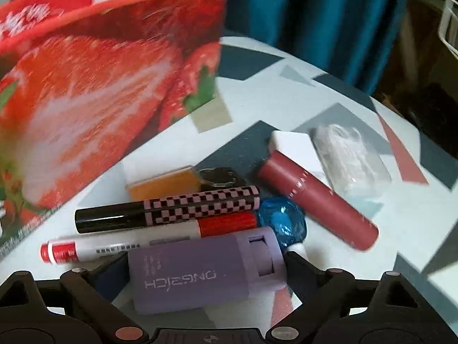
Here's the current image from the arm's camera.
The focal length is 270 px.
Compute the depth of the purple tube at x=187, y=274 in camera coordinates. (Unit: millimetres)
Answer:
119 mm
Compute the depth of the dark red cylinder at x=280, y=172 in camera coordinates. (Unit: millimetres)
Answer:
171 mm
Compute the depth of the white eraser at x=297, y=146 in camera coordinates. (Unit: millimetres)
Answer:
209 mm
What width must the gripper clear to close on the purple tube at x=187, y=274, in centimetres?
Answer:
3.3 cm
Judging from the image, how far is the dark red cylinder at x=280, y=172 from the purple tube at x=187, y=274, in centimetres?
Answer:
9.3 cm
